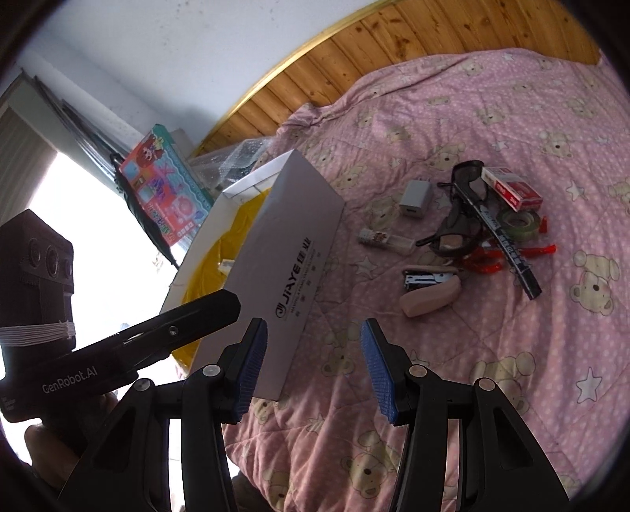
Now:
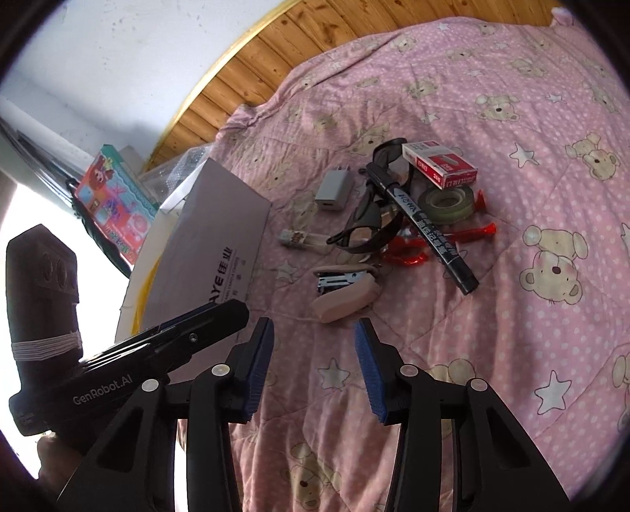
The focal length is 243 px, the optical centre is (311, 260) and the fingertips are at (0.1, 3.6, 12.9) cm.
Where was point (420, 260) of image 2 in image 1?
[495, 269]
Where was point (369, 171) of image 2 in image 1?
[457, 187]
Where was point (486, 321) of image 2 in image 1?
[544, 323]
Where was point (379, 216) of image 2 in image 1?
[468, 226]
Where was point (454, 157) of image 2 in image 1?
[525, 185]
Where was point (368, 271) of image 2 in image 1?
[454, 273]
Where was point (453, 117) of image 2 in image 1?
[520, 148]
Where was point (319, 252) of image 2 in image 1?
[400, 253]
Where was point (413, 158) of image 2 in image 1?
[492, 181]
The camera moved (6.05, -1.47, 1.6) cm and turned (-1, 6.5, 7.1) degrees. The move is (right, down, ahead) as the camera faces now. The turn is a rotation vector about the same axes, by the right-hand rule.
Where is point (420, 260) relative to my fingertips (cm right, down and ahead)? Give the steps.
Same point in image 1: (495, 269)
Lens distortion: too large to triangulate
Depth by eye ≈ 17.4 cm
Right of the camera ≈ 8.3 cm
Down from the camera ≈ 0.0 cm
From the fingertips = (right, down, depth) - fingertips = (8.3, 0.0, 17.4) - (0.1, 3.6, 12.9) = (8.2, -3.6, 4.5) cm
Between the fingers? no
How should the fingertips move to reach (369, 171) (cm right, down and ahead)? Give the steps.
Same point in image 1: (457, 187)
Lens distortion: too large to triangulate
Depth by eye ≈ 20.1 cm
Right of the camera ≈ 5.1 cm
Down from the camera ≈ -7.9 cm
From the fingertips = (right, down, depth) - fingertips = (5.1, -7.9, 20.1) - (0.1, 3.6, 12.9) = (5.0, -11.5, 7.2) cm
Between the fingers? no
